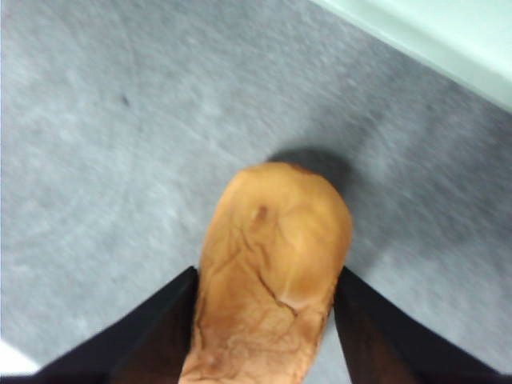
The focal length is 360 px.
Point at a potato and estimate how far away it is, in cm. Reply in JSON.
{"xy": [269, 264], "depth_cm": 10.1}
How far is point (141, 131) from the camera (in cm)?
15.6
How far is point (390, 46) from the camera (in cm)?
13.1
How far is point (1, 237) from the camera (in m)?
0.178
